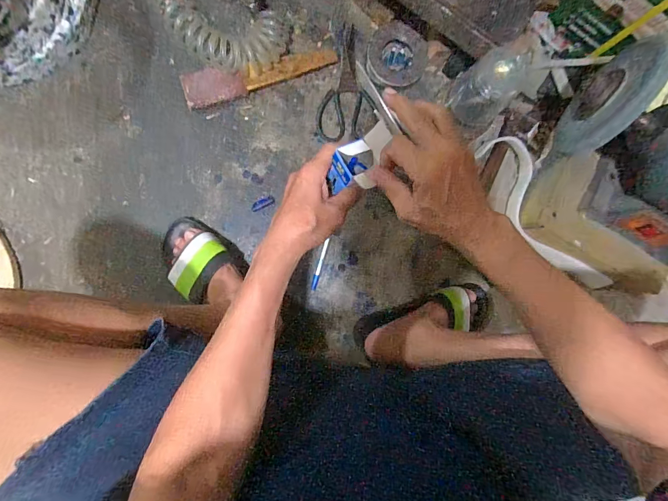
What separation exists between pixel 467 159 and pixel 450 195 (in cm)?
3.7

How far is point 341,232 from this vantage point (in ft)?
2.12

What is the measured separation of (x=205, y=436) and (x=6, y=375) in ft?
0.56

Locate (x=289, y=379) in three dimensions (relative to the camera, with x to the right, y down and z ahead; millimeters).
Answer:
(-67, 194, 539)

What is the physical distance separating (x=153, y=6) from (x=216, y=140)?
0.740 ft

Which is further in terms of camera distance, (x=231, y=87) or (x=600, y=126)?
(x=231, y=87)

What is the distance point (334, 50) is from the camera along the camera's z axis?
65.0 centimetres

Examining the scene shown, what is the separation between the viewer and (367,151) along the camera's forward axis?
14.85 inches

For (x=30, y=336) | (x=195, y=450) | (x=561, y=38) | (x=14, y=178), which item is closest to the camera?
(x=195, y=450)

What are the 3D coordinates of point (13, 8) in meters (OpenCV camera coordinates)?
(-0.441, -0.334, 0.495)

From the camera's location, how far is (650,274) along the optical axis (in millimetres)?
644

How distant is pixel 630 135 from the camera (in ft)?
1.69

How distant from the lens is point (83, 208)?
0.60 metres

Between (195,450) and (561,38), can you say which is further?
(561,38)

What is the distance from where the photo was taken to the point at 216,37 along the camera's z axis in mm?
578

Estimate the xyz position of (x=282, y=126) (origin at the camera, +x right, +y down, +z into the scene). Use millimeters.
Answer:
(-92, -221, 640)

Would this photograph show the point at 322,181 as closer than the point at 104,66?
Yes

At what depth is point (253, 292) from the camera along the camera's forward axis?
32.8 centimetres

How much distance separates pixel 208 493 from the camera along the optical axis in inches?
10.73

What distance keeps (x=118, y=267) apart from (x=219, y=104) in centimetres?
32.7

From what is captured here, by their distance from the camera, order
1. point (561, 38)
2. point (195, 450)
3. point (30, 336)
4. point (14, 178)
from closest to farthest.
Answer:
point (195, 450), point (30, 336), point (14, 178), point (561, 38)

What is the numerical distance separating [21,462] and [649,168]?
73.9 cm

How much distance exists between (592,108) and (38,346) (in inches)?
27.00
